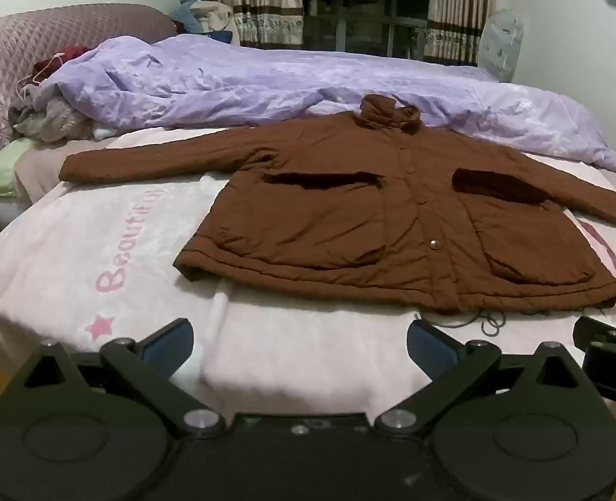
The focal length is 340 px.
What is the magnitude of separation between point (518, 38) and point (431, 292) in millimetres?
2724

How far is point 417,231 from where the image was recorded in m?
0.402

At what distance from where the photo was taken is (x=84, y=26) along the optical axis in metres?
1.099

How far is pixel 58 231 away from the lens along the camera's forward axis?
0.418 metres

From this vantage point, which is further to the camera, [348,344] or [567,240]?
[567,240]

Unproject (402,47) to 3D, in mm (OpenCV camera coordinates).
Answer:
(1061, -2222, 3120)

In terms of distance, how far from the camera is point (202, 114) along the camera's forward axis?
756mm

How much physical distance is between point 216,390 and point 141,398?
22.0 centimetres

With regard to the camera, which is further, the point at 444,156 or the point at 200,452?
the point at 444,156

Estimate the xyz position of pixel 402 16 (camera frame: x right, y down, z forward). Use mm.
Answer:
(1014, -2471, 2834)

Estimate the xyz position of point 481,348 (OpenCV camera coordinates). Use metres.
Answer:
(0.050, 0.029, 0.085)

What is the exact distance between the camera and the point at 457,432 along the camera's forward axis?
5.3 centimetres

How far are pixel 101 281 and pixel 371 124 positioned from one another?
60.6 cm

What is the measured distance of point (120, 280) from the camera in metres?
0.353

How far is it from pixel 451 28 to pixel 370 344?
9.296 ft

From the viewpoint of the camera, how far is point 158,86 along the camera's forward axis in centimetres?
85.0

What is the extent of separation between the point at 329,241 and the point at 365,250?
0.149 ft

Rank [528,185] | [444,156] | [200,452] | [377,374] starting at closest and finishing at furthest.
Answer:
[200,452], [377,374], [528,185], [444,156]

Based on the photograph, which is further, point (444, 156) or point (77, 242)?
point (444, 156)

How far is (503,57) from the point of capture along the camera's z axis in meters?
1.976

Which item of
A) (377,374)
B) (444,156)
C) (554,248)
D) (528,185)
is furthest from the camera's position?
(444,156)

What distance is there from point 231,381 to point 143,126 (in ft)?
2.479

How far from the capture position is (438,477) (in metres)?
0.044
